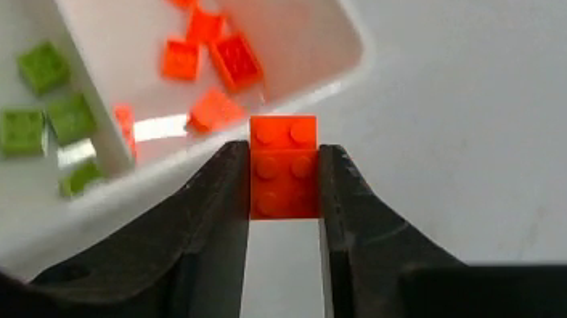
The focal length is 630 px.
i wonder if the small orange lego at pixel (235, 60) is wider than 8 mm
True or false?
True.
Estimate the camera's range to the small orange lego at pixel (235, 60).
About 296 mm.
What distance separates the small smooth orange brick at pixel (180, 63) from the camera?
About 289 mm.
